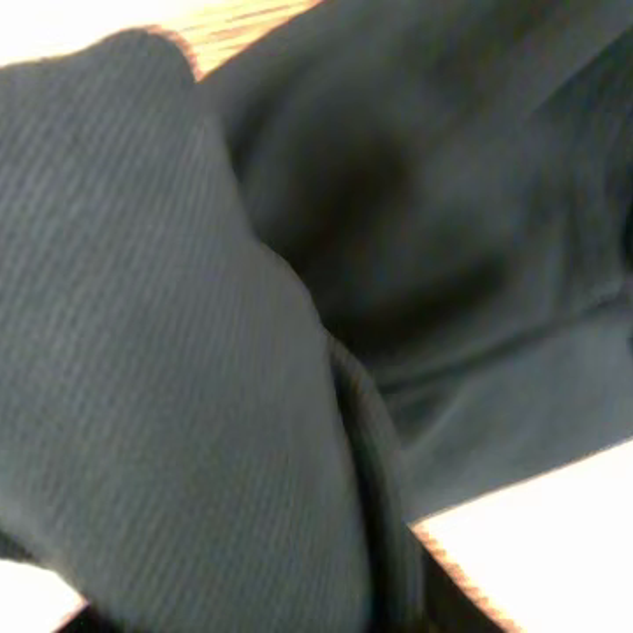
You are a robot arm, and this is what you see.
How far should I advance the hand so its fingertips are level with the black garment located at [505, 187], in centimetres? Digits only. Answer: 11.2
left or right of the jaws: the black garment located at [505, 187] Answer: right
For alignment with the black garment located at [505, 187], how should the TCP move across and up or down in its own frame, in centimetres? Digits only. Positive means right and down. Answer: 6.9, -2.9
